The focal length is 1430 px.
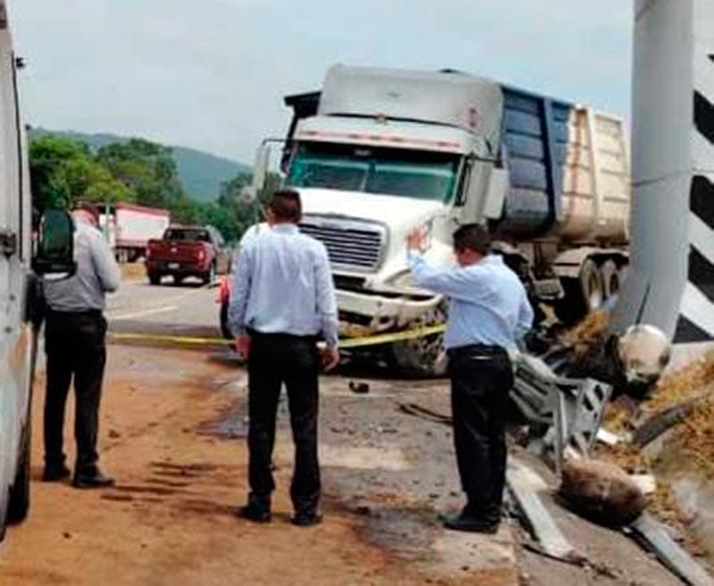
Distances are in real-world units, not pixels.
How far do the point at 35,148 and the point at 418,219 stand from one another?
792 centimetres

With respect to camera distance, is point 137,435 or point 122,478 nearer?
point 122,478

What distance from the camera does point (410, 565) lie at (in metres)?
7.12

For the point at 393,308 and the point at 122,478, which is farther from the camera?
the point at 393,308

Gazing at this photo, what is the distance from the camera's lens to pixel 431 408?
43.3 ft

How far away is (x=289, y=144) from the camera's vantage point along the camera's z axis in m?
18.1

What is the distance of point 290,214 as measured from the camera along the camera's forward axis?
778 cm

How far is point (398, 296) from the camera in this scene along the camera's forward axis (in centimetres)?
1605

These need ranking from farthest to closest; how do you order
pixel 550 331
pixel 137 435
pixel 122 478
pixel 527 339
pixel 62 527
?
pixel 550 331 → pixel 527 339 → pixel 137 435 → pixel 122 478 → pixel 62 527

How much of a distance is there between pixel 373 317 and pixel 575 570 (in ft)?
27.8

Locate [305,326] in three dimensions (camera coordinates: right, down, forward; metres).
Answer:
(-0.28, 0.18, 7.72)

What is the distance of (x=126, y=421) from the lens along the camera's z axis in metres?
11.6

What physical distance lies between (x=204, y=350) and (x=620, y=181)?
8.45m

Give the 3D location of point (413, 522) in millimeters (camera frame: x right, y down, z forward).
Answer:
(319, 1291, 8078)

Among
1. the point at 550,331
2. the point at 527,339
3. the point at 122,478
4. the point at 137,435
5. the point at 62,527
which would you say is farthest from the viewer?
the point at 550,331

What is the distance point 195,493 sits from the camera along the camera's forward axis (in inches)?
339

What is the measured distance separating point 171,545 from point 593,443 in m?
4.14

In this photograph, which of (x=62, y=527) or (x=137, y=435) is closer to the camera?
(x=62, y=527)

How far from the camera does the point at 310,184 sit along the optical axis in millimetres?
17406

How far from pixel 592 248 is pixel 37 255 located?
56.2 ft

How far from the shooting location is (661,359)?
1188 cm

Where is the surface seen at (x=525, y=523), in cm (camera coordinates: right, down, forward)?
(99, 135, 841)

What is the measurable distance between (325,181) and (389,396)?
4.08 metres
